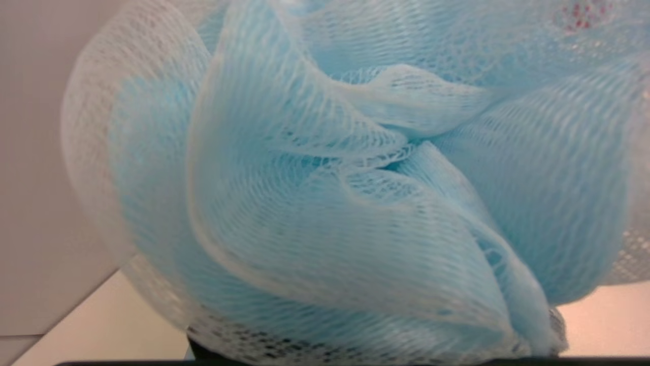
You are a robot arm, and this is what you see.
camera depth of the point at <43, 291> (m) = 0.23
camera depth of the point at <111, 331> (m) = 0.26
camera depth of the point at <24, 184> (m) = 0.18
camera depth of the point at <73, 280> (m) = 0.25
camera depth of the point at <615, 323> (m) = 0.23
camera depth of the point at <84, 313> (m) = 0.26
